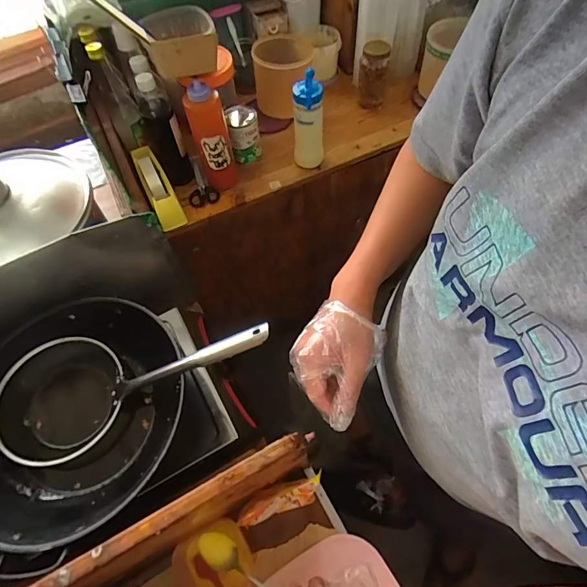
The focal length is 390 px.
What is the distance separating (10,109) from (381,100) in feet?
6.973

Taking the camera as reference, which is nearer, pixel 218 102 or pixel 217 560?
pixel 217 560

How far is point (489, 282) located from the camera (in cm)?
27.0

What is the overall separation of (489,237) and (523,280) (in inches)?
1.64

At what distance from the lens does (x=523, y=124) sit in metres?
0.232

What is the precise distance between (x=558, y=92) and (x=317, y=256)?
952 millimetres

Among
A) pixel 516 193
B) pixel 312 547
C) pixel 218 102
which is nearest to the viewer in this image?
pixel 516 193

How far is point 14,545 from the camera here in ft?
1.523

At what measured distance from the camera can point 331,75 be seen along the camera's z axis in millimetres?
1039

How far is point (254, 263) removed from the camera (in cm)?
108.5

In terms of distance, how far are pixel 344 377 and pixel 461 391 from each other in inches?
4.51

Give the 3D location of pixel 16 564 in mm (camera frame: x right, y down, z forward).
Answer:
(-326, 320, 464)

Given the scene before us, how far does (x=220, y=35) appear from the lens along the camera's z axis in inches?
40.65

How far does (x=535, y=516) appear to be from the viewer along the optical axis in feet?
0.880

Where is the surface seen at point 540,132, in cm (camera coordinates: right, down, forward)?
(14.5, -9.4, 23.0)

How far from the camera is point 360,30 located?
956 millimetres

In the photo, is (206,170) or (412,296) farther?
(206,170)

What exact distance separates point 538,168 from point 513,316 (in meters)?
0.096

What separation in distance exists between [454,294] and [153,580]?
613 millimetres

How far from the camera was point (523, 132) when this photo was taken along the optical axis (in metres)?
0.234

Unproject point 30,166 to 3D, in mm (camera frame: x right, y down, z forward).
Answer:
(-538, -260, 807)

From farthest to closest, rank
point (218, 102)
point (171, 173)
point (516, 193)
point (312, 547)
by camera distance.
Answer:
1. point (171, 173)
2. point (218, 102)
3. point (312, 547)
4. point (516, 193)
